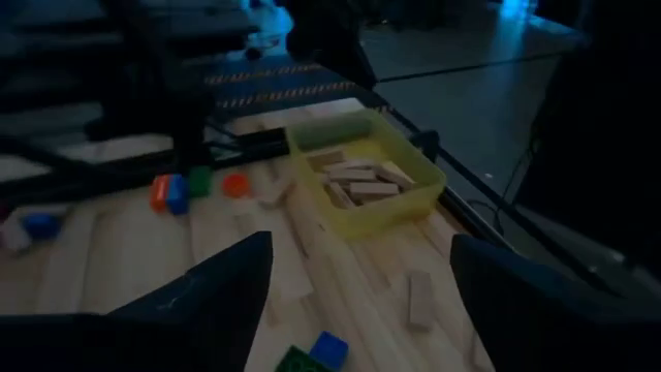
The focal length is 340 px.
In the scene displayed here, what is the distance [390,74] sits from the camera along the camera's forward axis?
127.87 inches

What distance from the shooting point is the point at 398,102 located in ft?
9.36

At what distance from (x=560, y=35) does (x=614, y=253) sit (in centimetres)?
366.5

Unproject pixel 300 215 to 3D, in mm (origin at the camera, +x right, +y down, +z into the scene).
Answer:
(-53, 44, 531)

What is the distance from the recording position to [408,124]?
2.57 meters

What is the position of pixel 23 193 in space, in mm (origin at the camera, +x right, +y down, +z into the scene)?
(-498, 10, 535)

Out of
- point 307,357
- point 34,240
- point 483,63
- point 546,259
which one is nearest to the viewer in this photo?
point 307,357

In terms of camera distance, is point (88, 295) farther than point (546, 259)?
No

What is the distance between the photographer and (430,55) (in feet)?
12.15

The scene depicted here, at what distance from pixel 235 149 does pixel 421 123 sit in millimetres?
2181

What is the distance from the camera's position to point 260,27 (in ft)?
2.92

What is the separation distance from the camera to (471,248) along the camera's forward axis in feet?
0.31

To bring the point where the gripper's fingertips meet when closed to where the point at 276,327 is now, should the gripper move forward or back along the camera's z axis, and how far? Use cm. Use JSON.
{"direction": "forward", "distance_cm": 28.1}

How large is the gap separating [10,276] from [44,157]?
6.76 inches

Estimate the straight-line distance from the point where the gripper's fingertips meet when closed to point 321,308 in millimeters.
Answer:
327

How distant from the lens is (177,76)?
502 mm

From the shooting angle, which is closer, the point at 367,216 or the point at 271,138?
the point at 367,216

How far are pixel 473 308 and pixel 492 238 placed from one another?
1.440 ft

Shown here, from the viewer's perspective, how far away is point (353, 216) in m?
0.46

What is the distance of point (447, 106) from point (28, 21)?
8.715ft

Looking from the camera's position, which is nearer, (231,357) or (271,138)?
(231,357)

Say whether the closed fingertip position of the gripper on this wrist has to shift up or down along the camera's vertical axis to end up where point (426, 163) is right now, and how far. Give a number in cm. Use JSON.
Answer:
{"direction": "up", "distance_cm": 5.7}

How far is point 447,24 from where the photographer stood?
4643mm

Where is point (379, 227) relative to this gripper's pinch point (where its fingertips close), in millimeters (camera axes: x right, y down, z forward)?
(58, 42, 395)

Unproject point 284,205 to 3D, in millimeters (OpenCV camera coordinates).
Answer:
(-80, 29, 550)

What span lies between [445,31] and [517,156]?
2869 mm

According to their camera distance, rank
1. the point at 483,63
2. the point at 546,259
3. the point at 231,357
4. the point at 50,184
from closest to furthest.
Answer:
the point at 231,357, the point at 50,184, the point at 546,259, the point at 483,63
